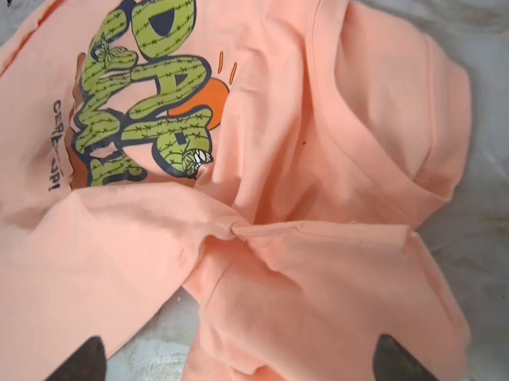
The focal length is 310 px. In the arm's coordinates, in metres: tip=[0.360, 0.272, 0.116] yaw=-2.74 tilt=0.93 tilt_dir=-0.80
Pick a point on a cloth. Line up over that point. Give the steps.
Cloth: pixel (208, 130)
Spot straight below the gripper: (287, 337)
Error right in the image ≈ -0.061 m
Error up in the image ≈ 0.128 m
Image right, in the arm's axes = (cos(yaw), sin(yaw)) = (cos(-2.74), sin(-2.74)) = (-0.920, -0.391)
Image up, in the arm's axes = (-sin(yaw), cos(yaw)) = (0.391, -0.920)
Move = error right * image right + error up * image up = -0.061 * (-0.920, -0.391) + 0.128 * (0.391, -0.920) = (0.106, -0.094) m
Goal = tip + move = (0.360, 0.272) + (0.106, -0.094) = (0.466, 0.178) m
Length of the move = sqrt(0.106^2 + (-0.094)^2) = 0.142 m
Lined up already (within 0.02 m)? 0.142 >= 0.02, so no
